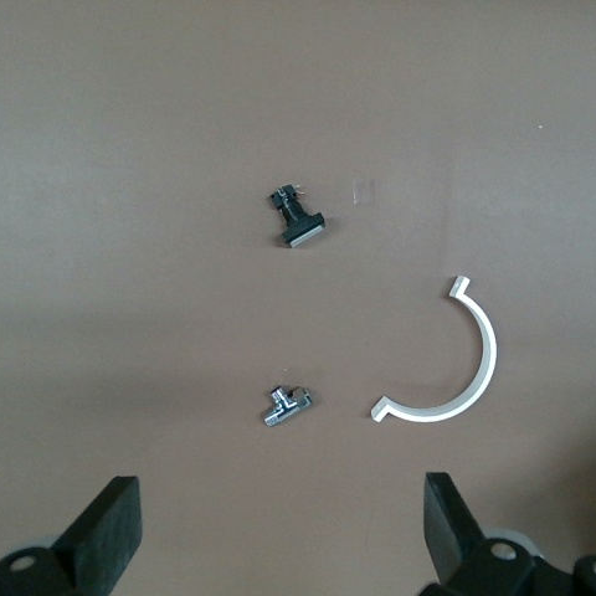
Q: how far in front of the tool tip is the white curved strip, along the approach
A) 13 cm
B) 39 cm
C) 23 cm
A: B
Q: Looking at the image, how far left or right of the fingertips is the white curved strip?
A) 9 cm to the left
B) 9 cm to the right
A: B
